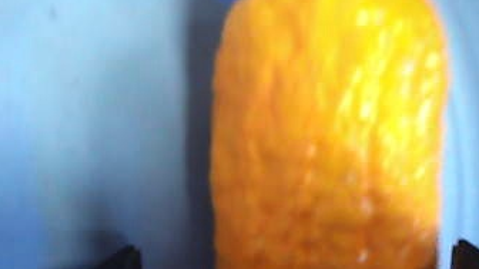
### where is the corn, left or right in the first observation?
Right

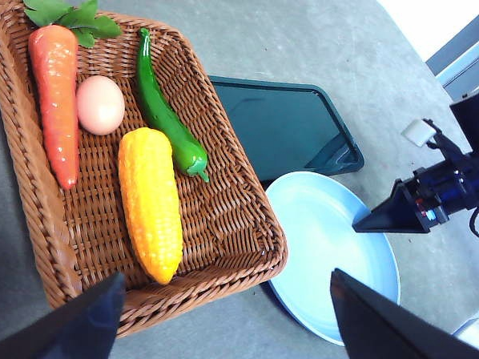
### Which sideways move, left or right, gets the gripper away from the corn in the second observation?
Right

